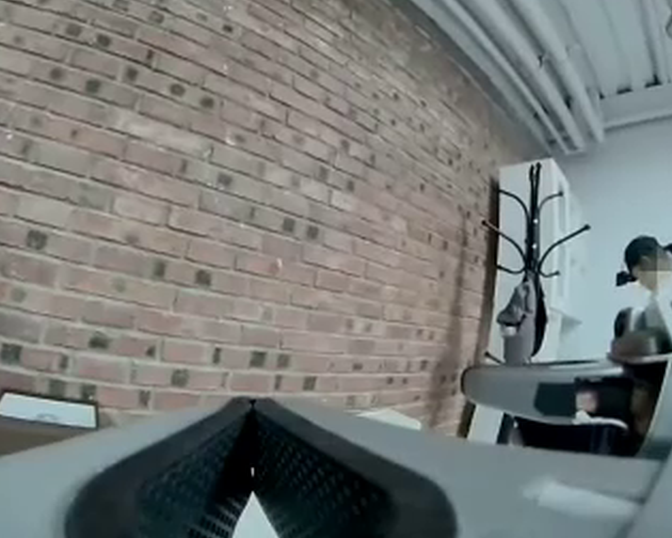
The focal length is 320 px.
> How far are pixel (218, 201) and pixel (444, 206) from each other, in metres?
About 0.962 metres.
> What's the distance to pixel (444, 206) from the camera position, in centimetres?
About 132.9 centimetres.
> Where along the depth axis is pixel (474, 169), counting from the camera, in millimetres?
About 1526 millimetres.
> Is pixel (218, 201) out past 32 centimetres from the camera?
Yes.
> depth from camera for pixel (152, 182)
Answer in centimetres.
About 59.0 centimetres.
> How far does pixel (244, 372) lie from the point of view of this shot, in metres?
About 0.757 metres.
